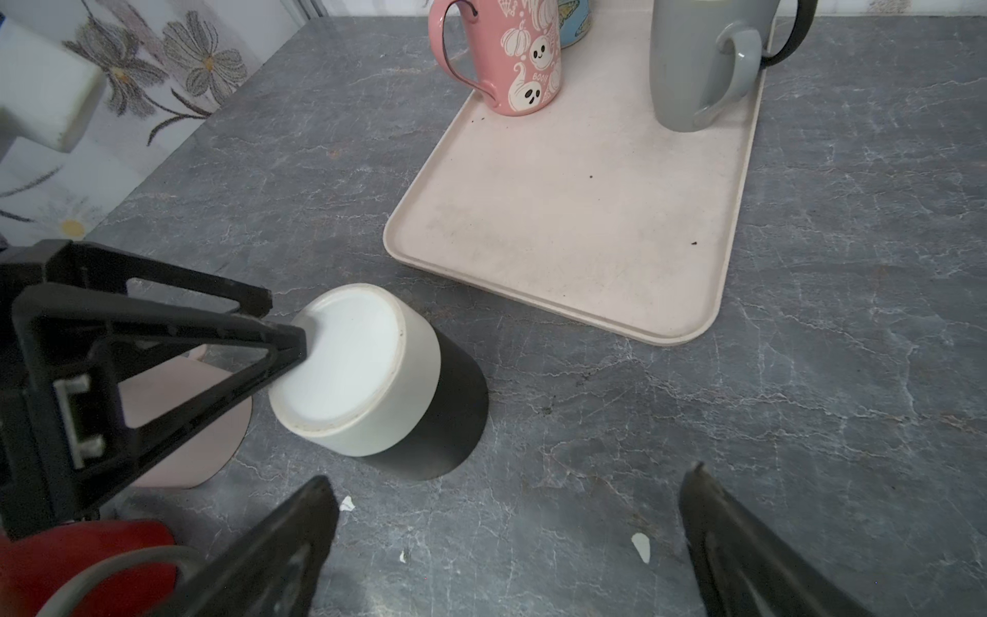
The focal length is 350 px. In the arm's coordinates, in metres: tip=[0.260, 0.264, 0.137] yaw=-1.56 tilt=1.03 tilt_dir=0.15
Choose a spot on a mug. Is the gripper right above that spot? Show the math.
Mug: pixel (368, 374)
Where the gripper would land: (556, 510)
Error right in the picture ~ -0.064 m
Error up in the picture ~ 0.047 m
Picture right, in the arm's axes = (cos(yaw), sin(yaw)) = (cos(-1.56), sin(-1.56)) = (0.011, -1.000)
Picture up, in the arm's axes = (-sin(yaw), cos(yaw)) = (1.000, 0.011)
Move = error right * picture right + error up * picture up = -0.064 * (0.011, -1.000) + 0.047 * (1.000, 0.011) = (0.046, 0.065) m
Goal = tip + move = (0.260, 0.264) + (0.046, 0.065) = (0.306, 0.329) m
Length of the move = sqrt(0.046**2 + 0.065**2) = 0.080 m
Lined up (within 0.02 m)? 0.080 >= 0.02, so no
